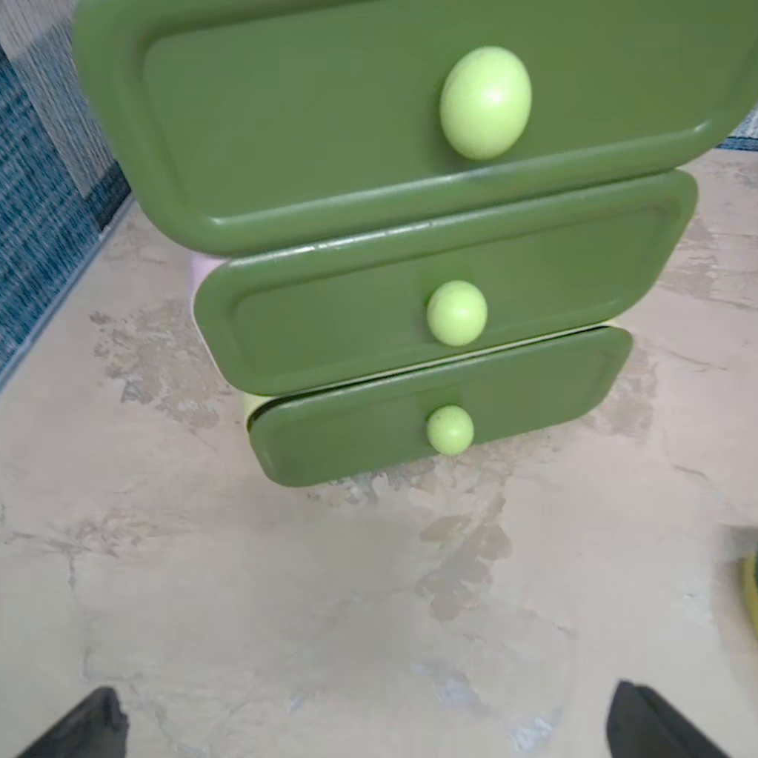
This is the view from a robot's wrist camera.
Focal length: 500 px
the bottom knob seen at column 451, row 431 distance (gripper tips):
17.2 cm
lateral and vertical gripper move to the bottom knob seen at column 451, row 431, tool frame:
3.9 cm right, 2.6 cm down
